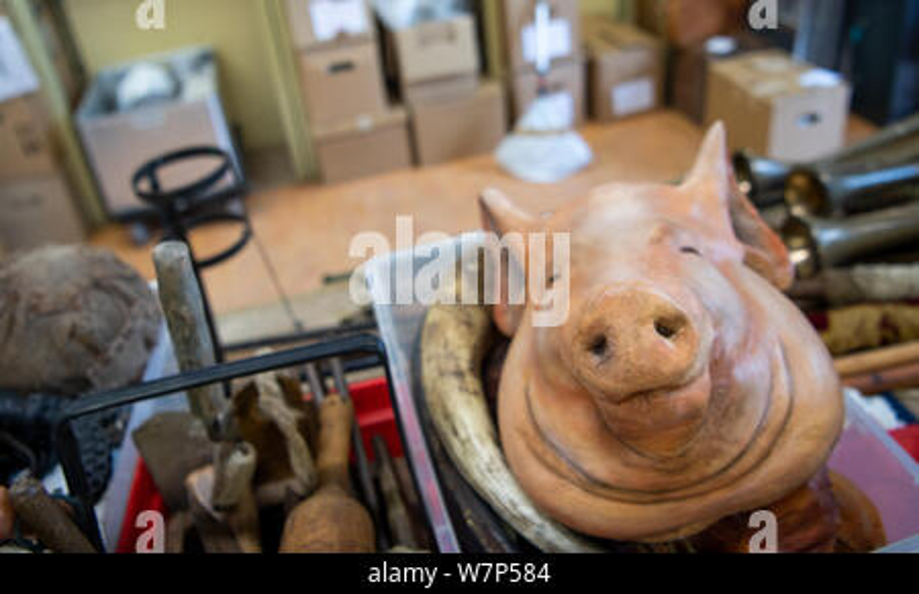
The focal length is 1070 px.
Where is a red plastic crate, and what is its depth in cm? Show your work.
Position in the image: (366, 421)
Opposite edges: (123, 519), (391, 409)
Size in the image = √((391 − 123)² + (519 − 409)²) = 290 px
Real size ≈ 30.0 cm
Distance from the camera = focal length × real size ÷ size in the image = 1070 × 30.0 ÷ 290 = 110.7 cm
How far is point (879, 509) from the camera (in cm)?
87.4
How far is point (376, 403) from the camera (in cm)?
112.1
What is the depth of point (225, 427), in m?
0.941
